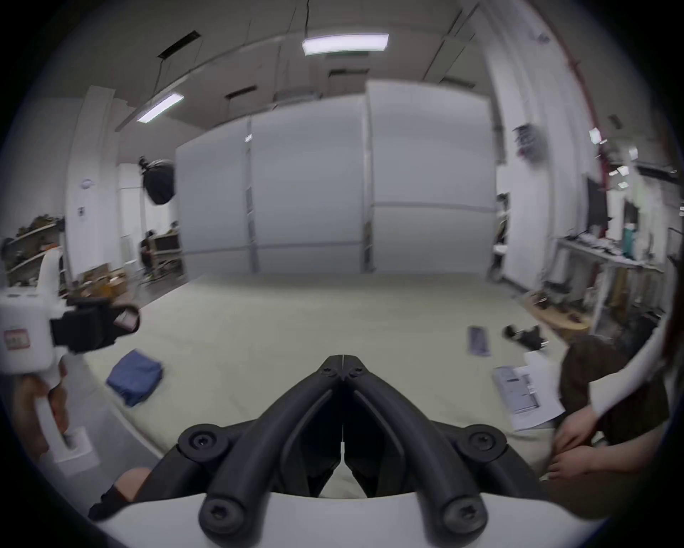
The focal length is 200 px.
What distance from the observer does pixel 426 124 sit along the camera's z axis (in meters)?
1.282

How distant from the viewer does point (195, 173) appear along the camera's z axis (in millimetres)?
1535

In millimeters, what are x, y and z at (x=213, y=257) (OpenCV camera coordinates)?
(-1283, -176, 1769)

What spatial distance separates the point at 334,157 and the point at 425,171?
0.743m

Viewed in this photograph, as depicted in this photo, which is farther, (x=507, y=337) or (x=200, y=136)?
(x=200, y=136)

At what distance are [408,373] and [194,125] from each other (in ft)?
33.195

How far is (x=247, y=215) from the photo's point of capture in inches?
64.20

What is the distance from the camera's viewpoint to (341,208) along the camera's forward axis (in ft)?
5.151

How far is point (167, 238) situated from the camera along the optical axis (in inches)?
117.98

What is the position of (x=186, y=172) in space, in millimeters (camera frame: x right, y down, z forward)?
(-1629, -1069, 1535)

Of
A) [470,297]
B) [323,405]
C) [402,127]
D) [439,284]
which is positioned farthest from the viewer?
[402,127]

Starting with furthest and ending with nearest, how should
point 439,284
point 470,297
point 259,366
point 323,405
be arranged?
point 439,284
point 470,297
point 259,366
point 323,405

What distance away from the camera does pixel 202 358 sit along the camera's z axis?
0.520 metres

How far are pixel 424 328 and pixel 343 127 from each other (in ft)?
5.158

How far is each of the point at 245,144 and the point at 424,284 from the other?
184.0 cm

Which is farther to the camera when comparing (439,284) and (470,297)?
(439,284)

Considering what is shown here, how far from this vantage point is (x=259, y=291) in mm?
1067

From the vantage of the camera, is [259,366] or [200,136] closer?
[259,366]

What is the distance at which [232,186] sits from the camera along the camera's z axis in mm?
1560

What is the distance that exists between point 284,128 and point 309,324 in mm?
1620

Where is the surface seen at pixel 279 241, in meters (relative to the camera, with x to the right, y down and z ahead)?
(-0.534, -0.284, 1.685)

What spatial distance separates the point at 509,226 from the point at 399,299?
7.071ft

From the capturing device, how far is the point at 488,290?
97.0cm
